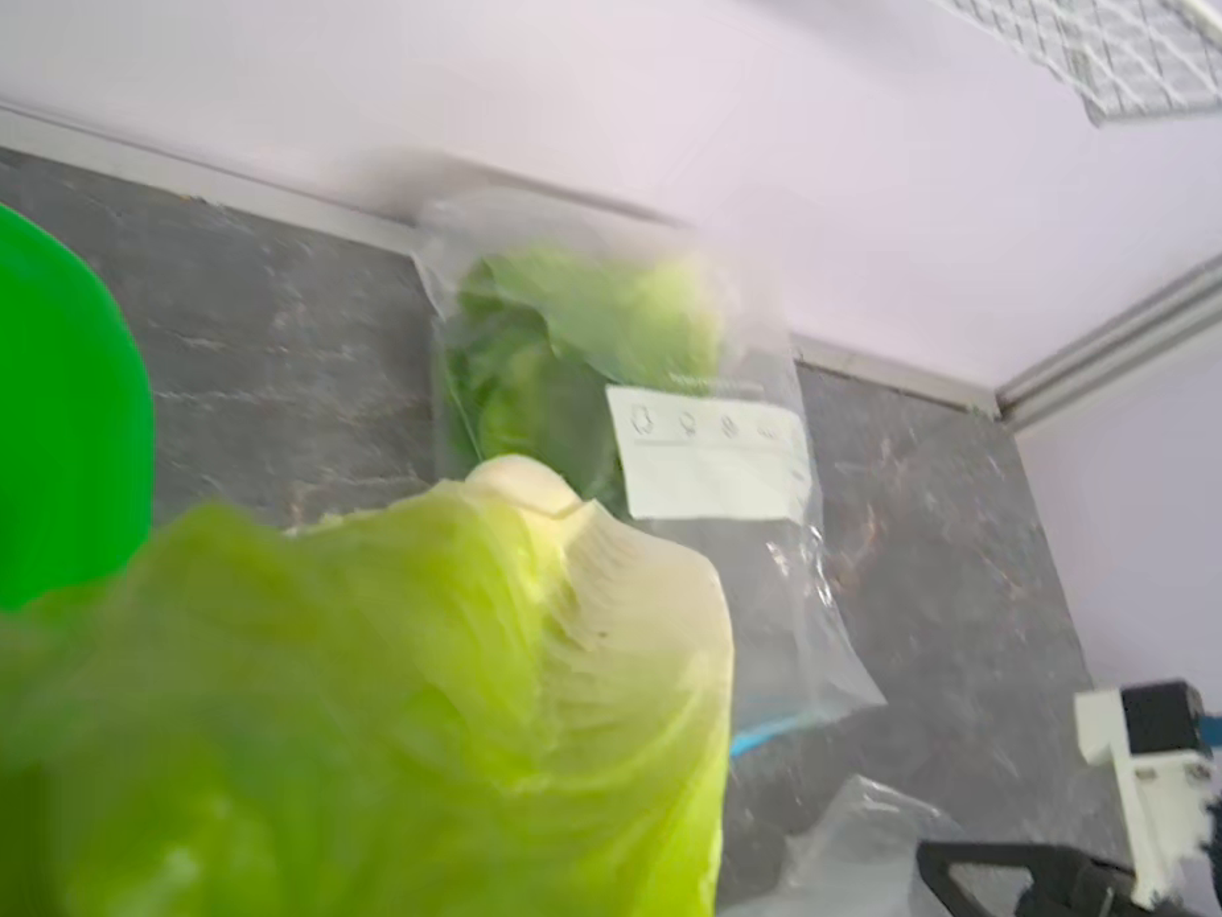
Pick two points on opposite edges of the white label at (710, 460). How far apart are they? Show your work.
Real size ~ 5.3 cm
Endpoints: (710, 399), (710, 518)
Size in the image = 518 - 399 = 119 px
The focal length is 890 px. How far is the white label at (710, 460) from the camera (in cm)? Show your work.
Distance = focal length * real size / size in the image = 890 * 5.3 / 119 = 39.6 cm
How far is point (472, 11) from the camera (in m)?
0.404
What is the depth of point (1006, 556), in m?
0.692
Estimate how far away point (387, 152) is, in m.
0.463
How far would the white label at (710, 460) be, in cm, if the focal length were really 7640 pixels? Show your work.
Distance = focal length * real size / size in the image = 7640 * 5.3 / 119 = 340.3 cm
